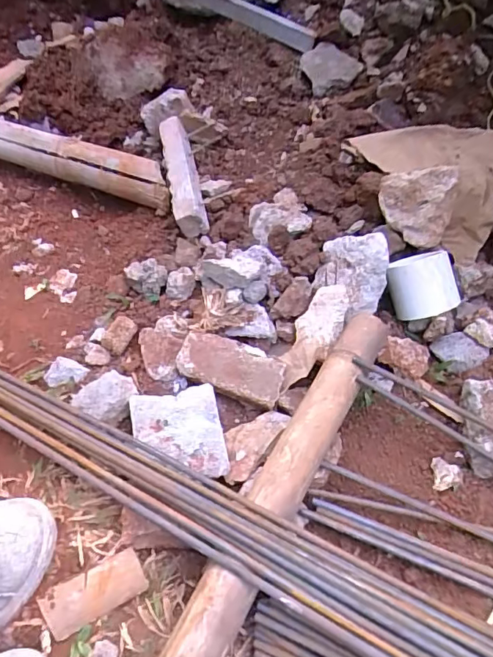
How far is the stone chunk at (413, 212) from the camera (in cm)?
73.3
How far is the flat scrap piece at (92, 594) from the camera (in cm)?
45.8
